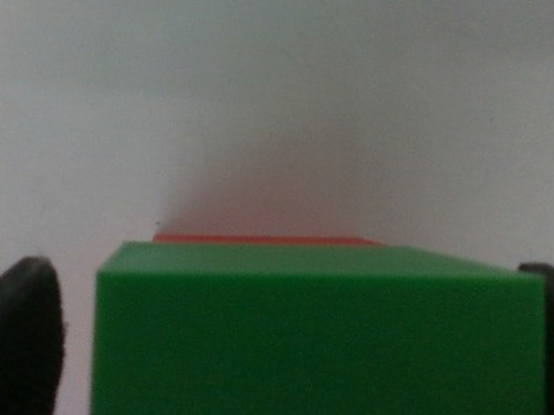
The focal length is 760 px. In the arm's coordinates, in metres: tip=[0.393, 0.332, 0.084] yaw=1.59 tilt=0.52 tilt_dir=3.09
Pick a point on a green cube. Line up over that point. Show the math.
Green cube: pixel (318, 321)
Spot straight below the gripper: (284, 313)
Gap right in the image ≈ 0.001 m
Gap up in the image ≈ 0.002 m
Image right, in the arm's axes = (cos(yaw), sin(yaw)) = (cos(1.59), sin(1.59)) = (-0.019, 1.000)
Image up, in the arm's axes = (-sin(yaw), cos(yaw)) = (-1.000, -0.019)
Move = gap right × image right + gap up × image up = 0.001 × (-0.019, 1.000) + 0.002 × (-1.000, -0.019) = (-0.002, 0.001) m
Target = tip + move = (0.393, 0.332) + (-0.002, 0.001) = (0.391, 0.333) m
Length of the move = √((-0.002)² + 0.001²) = 0.002 m
Lined up before the move (within 0.02 m)? 0.002 < 0.02, so yes
